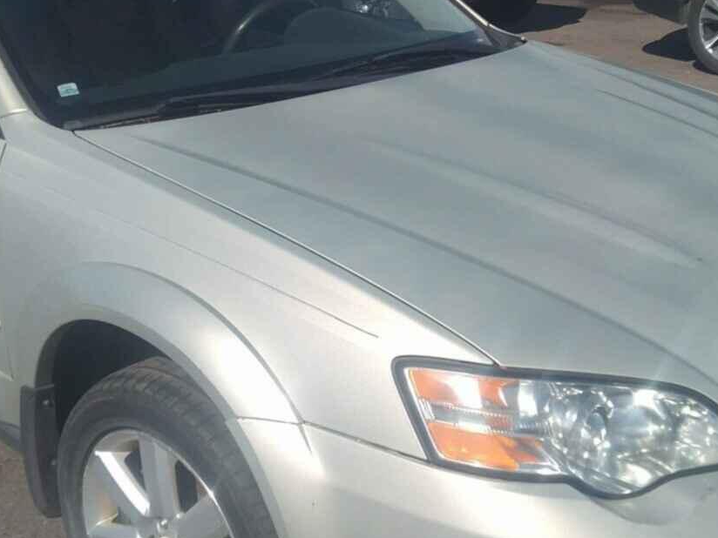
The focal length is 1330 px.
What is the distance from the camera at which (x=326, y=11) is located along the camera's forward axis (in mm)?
3925

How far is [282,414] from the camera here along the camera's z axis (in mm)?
2411

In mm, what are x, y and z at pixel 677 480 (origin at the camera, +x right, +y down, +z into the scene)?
(543, 362, 2304)

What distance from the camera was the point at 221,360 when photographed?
250 cm

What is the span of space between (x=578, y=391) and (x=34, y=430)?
1377 millimetres

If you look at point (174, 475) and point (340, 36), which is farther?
point (340, 36)

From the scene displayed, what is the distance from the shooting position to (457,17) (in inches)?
166

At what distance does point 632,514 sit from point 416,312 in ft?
1.65

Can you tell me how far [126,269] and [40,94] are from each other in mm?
653

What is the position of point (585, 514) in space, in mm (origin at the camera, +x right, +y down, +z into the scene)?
(378, 412, 2248)

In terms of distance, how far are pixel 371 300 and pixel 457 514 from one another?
412mm

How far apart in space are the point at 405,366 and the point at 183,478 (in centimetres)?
67

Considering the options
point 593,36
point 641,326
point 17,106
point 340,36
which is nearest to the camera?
point 641,326

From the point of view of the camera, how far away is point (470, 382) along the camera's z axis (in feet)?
7.62

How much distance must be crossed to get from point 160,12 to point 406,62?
0.70 m

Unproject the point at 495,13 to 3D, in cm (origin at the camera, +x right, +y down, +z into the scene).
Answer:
(129, -244, 1269)

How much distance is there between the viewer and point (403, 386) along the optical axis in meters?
2.32

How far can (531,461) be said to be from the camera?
7.52ft

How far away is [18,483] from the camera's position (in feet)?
12.7

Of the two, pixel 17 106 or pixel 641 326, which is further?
pixel 17 106

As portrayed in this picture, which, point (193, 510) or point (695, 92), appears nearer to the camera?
point (193, 510)

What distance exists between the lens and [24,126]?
305 centimetres

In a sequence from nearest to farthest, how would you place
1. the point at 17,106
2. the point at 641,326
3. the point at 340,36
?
the point at 641,326
the point at 17,106
the point at 340,36
